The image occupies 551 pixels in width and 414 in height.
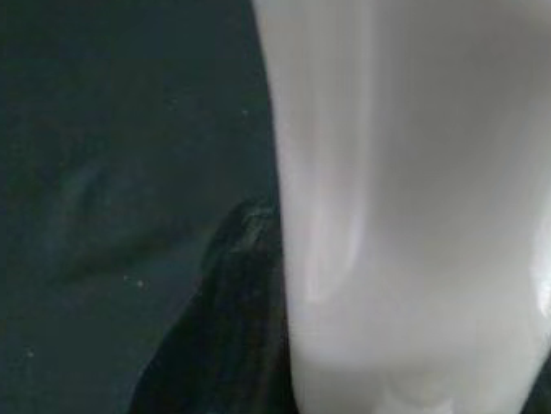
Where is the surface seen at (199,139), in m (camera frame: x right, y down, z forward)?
(-0.040, -0.036, 0.358)

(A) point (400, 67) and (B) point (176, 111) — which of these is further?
(B) point (176, 111)

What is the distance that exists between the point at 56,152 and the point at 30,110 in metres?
0.04

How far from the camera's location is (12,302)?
1.192 feet

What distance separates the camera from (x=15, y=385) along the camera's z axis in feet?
1.15

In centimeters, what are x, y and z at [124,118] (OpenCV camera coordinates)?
(-8.5, -5.0, 37.7)

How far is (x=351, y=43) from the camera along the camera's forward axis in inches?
2.16

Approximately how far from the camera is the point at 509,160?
55 mm

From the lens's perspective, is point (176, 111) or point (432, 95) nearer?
point (432, 95)

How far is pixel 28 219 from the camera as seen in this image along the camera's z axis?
0.38 metres

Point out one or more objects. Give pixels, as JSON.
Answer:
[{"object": "white handle", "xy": [401, 207]}]

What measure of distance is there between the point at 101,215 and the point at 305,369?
1.038 feet

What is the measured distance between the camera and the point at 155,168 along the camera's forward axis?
0.36m

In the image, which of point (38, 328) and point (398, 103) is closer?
point (398, 103)

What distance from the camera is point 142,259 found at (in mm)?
346

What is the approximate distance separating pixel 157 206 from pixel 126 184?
24mm

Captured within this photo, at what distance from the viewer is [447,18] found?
0.169ft
